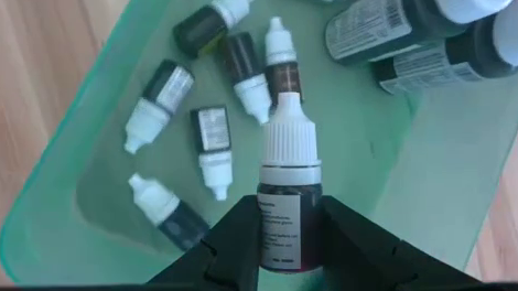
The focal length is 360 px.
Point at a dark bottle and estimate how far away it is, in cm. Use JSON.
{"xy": [202, 30], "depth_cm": 17.7}
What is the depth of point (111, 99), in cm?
18.1
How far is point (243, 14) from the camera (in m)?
0.19
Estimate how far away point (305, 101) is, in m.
0.21
